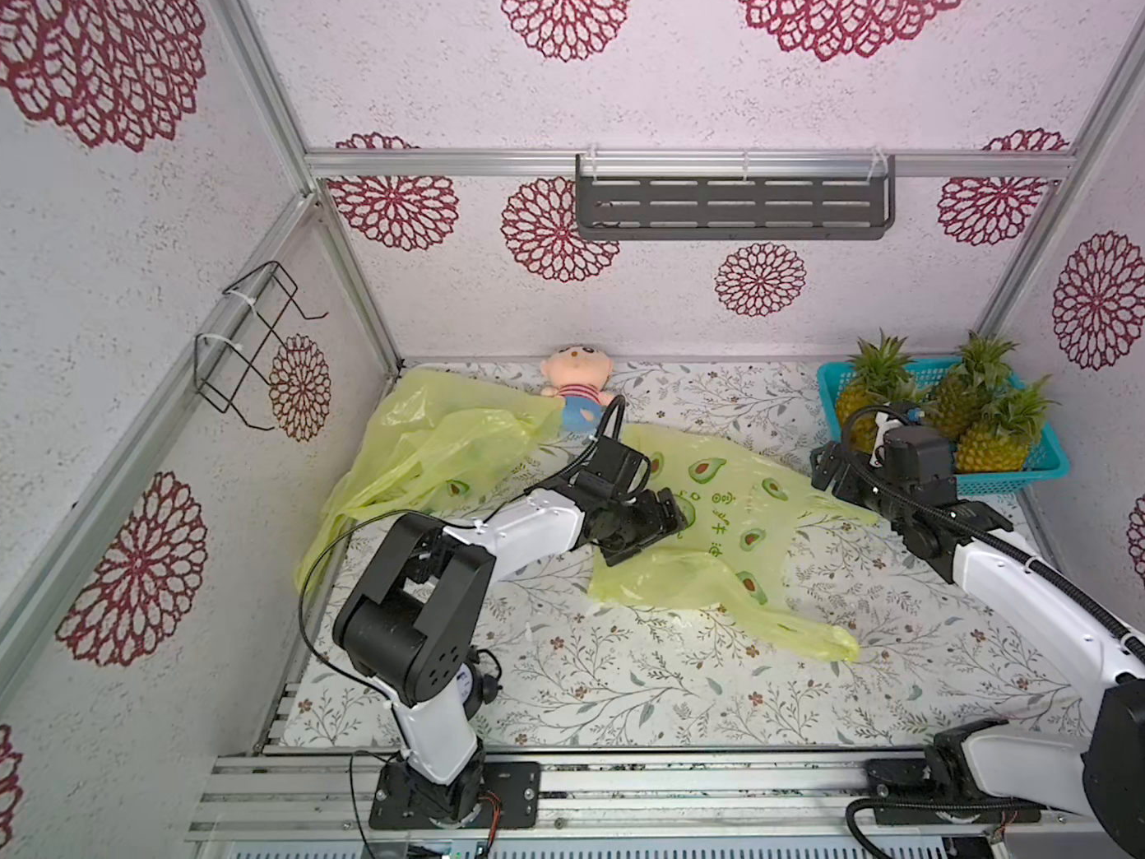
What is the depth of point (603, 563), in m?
0.89
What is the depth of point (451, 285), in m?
1.14
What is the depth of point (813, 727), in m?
0.81
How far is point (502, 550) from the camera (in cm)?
54.3
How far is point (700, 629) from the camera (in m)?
0.90
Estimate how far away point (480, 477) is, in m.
1.01
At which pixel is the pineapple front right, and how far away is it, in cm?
(1001, 441), 95.2 cm
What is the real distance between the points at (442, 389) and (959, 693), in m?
0.93
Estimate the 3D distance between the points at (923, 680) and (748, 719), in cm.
25.2
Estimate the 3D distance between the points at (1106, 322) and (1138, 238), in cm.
12.6
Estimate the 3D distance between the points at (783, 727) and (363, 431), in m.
0.83
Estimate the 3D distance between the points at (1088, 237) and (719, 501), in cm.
70.8
